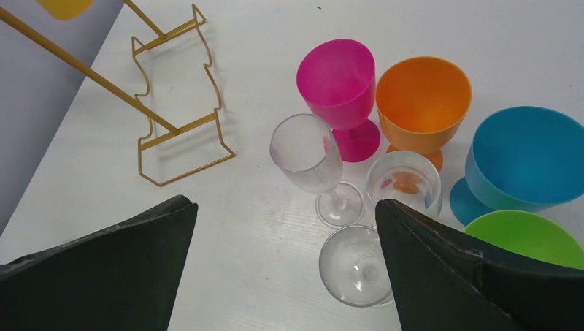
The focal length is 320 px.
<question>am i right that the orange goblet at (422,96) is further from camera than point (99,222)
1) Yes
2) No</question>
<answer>2) No</answer>
